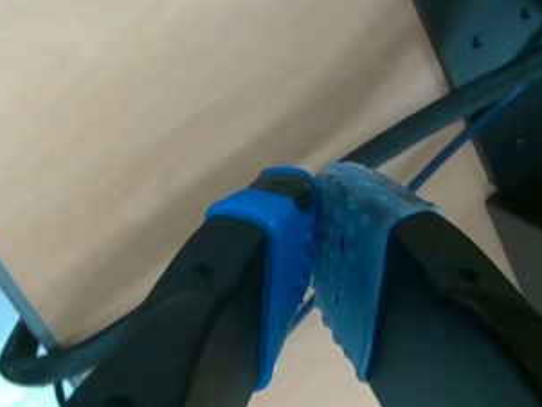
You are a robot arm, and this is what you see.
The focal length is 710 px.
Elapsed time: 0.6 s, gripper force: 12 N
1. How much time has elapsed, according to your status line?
0.6 s
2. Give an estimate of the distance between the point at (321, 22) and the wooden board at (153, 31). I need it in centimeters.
About 8.0 centimetres apart.
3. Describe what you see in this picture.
Two black gripper fingers with blue tips meet in front of a pale wood-like surface, with a thick black cable and a thinner blue one running behind them.
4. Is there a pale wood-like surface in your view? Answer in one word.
Yes
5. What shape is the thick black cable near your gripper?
It is long, thin and gently curved.
